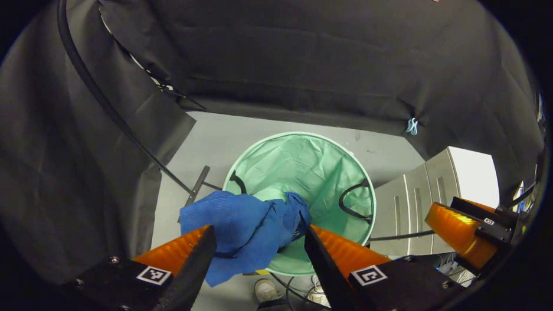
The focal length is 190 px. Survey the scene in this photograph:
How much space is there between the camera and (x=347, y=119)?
104.3cm

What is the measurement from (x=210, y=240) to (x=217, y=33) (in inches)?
28.71

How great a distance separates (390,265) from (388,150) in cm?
123.5

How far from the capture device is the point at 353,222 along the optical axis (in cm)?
46.8

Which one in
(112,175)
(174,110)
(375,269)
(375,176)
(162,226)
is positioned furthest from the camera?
(375,176)

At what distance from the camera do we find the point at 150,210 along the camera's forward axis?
0.721m

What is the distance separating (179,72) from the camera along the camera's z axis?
0.697 meters

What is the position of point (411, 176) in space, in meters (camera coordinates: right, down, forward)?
(0.533, 0.097, 0.603)

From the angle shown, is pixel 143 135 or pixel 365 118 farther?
pixel 365 118

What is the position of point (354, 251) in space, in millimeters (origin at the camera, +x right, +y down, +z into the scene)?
(54, 74, 105)

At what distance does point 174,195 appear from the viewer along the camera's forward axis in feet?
2.576

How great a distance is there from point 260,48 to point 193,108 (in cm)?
55.0

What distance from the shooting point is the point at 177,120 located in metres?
0.882

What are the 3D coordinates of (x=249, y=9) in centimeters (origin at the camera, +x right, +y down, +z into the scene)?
(-7.7, -55.2, 44.0)

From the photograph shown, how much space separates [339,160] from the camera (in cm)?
54.4

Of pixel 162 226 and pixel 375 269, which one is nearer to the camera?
pixel 375 269

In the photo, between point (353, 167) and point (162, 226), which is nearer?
point (353, 167)

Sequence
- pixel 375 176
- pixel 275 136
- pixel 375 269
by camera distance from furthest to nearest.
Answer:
pixel 375 176
pixel 275 136
pixel 375 269

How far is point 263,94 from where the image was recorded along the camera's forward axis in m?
0.866

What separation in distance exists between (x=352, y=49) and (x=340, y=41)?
0.070m

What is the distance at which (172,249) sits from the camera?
0.096 metres

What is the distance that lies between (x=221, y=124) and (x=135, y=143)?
2.193ft

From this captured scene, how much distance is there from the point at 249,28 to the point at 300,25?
185 mm
